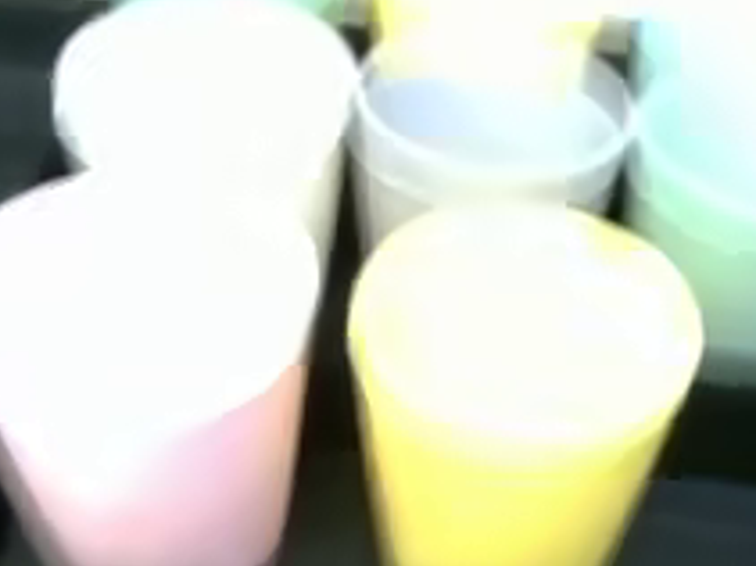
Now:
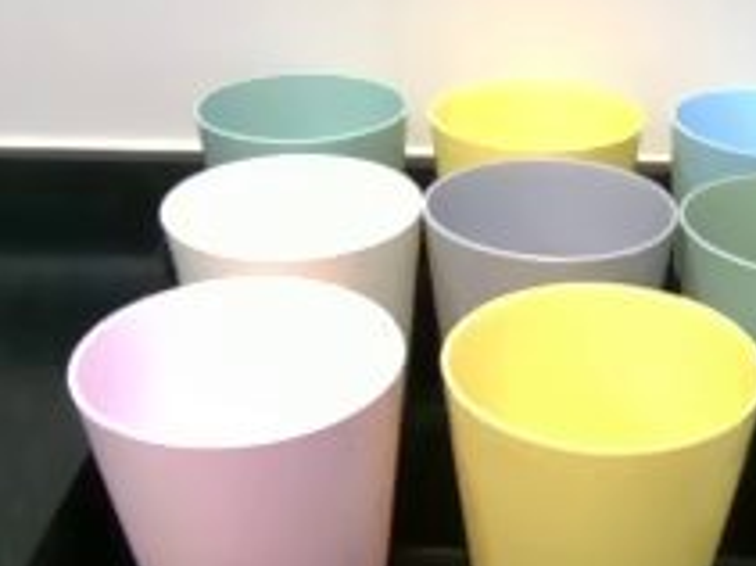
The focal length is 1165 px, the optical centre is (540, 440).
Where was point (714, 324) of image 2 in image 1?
[656, 276]
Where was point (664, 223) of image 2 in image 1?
[618, 136]
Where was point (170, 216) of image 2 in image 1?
[64, 82]
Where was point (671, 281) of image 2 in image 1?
[618, 201]
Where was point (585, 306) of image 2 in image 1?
[519, 247]
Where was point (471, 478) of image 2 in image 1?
[384, 441]
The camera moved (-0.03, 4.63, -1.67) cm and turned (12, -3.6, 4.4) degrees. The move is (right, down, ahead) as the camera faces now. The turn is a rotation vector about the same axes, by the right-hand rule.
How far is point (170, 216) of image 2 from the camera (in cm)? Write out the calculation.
In image 1: (64, 82)
Lens distortion: small
With the camera's turn undone = (64, 82) rotated by (-12, 3.6, -4.4) degrees = (148, 373)
Disparity in y = 373 - 216 = 157 px
Pixels from centre = 373 - 440 = -67 px
Depth = (focal length * move down - pixels from centre * move ahead) / disparity = (1165 * 4.63 - (-67) * (-1.67)) / 157 = (5393.95 - 111.89) / 157 = 5282.06 / 157 = 33.6 cm
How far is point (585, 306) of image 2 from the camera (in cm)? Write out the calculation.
In image 1: (519, 247)
Lens distortion: small
With the camera's turn undone = (519, 247) rotated by (-12, 3.6, -4.4) degrees = (587, 492)
Disparity in y = 492 - 306 = 186 px
Pixels from centre = 492 - 440 = 52 px
Depth = (focal length * move down - pixels from centre * move ahead) / disparity = (1165 * 4.63 - 52 * (-1.67)) / 186 = (5393.95 - (-86.84)) / 186 = 5480.79 / 186 = 29.5 cm
